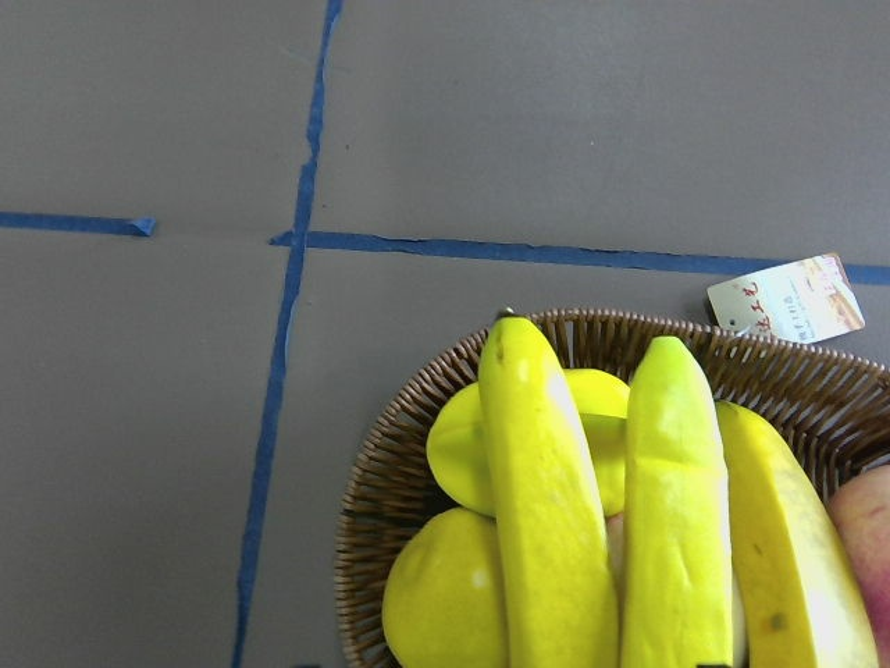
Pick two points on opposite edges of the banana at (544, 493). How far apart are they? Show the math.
Actual span ≈ 3.7 cm
Endpoints: (495, 499), (597, 487)
Span in pixels = sqrt((597 - 495)^2 + (499 - 487)^2) = 103 px
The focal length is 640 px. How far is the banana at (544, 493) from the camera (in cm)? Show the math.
Distance from the camera = focal length * actual span / span in pixels = 640 * 3.7 / 103 = 23.0 cm
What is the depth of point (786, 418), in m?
0.314
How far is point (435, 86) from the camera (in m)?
0.379
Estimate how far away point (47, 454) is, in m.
0.368
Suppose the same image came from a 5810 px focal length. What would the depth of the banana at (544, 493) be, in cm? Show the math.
Distance from the camera = focal length * actual span / span in pixels = 5810 * 3.7 / 103 = 208.7 cm
